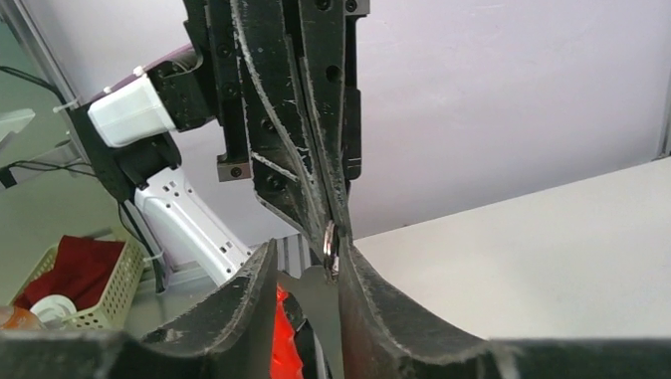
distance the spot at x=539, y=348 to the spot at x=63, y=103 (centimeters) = 78.5
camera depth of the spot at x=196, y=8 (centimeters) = 28.1
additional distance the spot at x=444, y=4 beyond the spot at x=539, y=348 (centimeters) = 66.2
